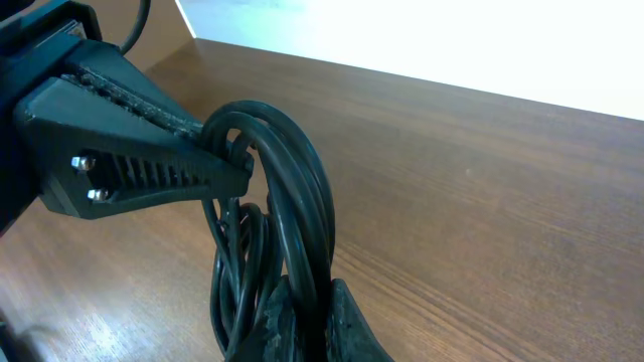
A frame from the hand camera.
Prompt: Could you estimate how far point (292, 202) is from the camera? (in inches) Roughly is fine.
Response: The camera is 4 inches from point (292, 202).

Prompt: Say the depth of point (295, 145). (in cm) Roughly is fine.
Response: Estimated at 10 centimetres.

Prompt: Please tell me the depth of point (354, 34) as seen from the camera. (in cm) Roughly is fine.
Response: Looks like 67 centimetres.

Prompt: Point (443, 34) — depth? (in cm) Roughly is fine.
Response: Somewhere near 56 centimetres.

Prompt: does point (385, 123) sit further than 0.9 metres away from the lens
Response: No

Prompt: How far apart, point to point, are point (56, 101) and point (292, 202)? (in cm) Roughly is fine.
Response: Somewhere around 9 centimetres.

